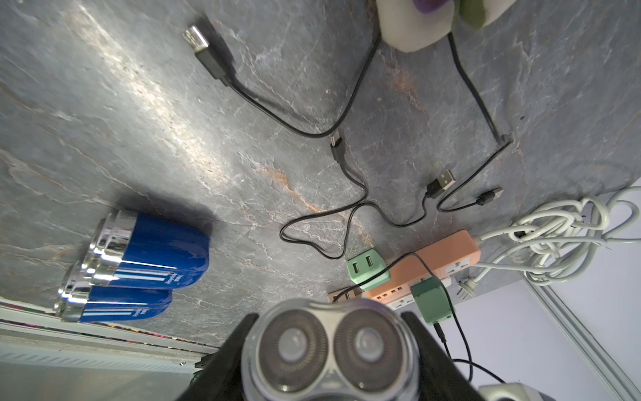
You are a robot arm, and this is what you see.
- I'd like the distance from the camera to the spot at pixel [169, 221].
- 6.6 inches.
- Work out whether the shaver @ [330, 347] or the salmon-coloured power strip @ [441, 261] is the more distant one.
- The salmon-coloured power strip.
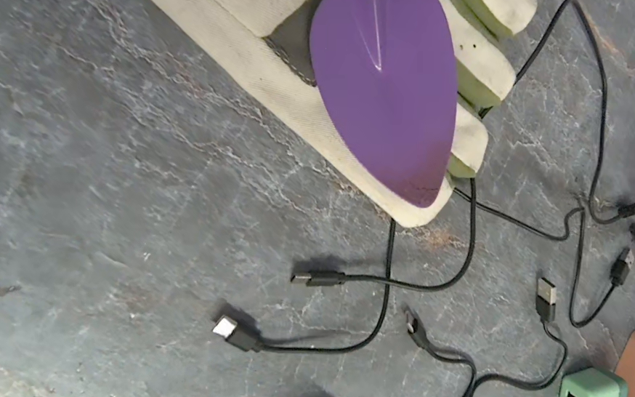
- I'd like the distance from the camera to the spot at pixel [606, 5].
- 11.9 inches.
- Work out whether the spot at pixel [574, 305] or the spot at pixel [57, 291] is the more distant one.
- The spot at pixel [574, 305].
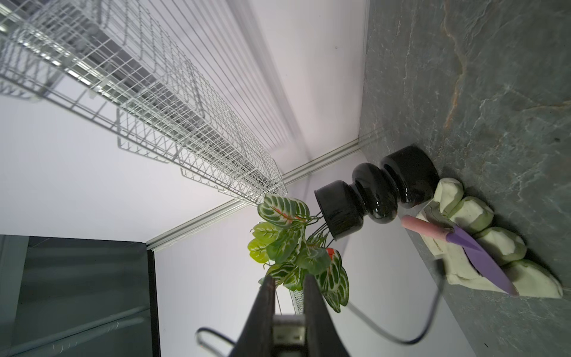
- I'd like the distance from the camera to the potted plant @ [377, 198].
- 12.5 inches.
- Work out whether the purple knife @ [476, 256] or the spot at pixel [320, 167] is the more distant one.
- The spot at pixel [320, 167].
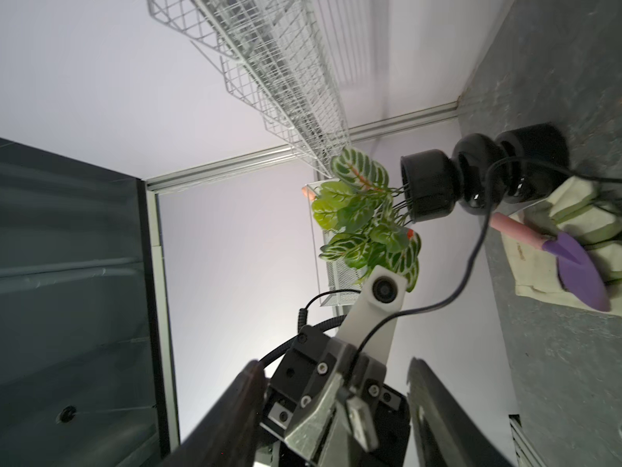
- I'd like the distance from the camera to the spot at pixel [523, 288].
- 16.2 inches.
